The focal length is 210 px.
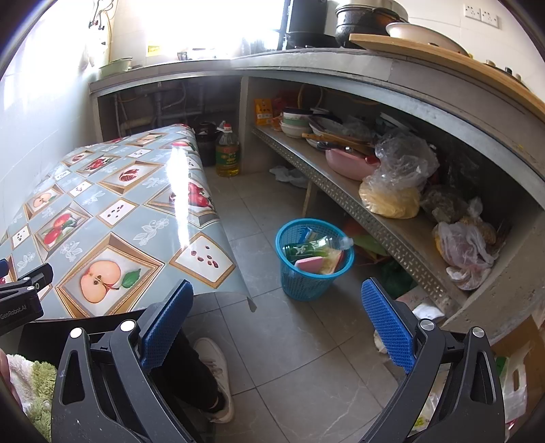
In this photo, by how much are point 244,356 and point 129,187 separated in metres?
0.534

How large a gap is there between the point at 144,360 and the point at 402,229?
578 millimetres

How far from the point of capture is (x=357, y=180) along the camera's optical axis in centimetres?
65.5

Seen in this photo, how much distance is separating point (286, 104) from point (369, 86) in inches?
33.03

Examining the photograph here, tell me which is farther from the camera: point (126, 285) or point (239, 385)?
point (239, 385)

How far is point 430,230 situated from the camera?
1.628 ft

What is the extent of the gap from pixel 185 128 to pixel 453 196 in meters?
0.913

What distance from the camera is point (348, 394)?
443 mm

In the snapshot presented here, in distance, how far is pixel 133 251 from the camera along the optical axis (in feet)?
0.701

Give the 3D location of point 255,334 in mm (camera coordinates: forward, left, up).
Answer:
(581, 71, -342)

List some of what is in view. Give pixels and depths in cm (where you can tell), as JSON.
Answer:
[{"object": "grey tile floor", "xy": [290, 340], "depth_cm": 57.6}, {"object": "crumpled plastic bottle", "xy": [316, 246], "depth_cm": 61.2}, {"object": "round blue mesh basket", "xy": [308, 283]}]

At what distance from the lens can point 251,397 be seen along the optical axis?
0.427 m

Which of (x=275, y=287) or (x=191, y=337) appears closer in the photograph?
(x=191, y=337)

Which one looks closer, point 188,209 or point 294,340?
point 188,209

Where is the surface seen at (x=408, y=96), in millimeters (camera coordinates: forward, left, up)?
(289, -250, 245)

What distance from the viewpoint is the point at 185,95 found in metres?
1.189

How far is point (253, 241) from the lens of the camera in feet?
2.907

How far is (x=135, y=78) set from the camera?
76.5cm
